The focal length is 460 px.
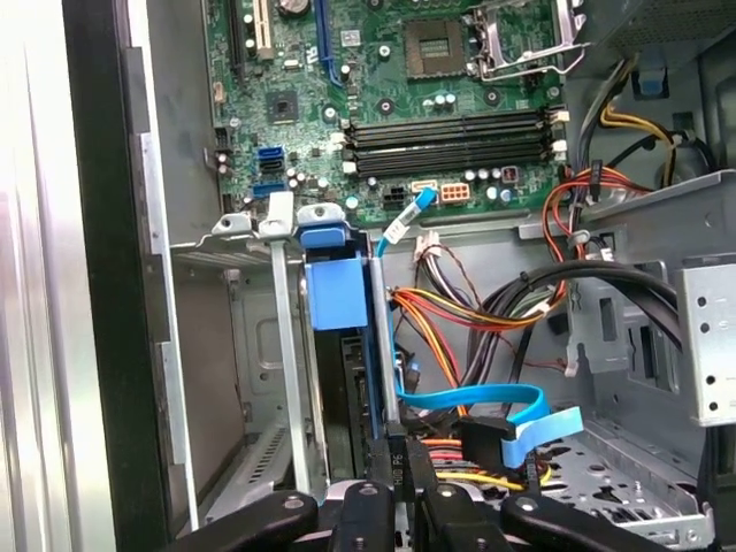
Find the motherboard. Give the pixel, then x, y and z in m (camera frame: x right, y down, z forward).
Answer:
[436,115], at (0.048, -0.116, 0.316)

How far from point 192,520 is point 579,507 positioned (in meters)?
0.161

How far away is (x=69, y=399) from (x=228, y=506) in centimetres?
21.3

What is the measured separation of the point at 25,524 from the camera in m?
0.328

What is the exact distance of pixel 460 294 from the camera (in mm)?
295

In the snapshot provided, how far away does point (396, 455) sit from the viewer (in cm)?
14.4

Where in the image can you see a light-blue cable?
[489, 392]

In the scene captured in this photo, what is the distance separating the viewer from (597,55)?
296 millimetres

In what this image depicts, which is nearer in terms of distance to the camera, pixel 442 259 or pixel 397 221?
pixel 397 221

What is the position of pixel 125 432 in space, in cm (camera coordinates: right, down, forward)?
(-8.4, 5.2, 15.6)

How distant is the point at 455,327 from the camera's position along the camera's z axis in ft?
1.078

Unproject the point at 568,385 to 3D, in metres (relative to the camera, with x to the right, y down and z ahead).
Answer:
(0.146, 0.076, 0.329)

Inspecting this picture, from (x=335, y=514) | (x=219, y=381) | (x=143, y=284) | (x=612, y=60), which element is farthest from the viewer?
(x=612, y=60)

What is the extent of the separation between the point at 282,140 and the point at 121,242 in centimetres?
18.0

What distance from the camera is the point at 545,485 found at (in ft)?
0.729

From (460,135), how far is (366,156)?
67 millimetres

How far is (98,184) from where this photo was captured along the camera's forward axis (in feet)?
0.516

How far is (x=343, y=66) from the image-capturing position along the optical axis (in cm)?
31.5

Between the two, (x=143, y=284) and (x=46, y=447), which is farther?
(x=46, y=447)
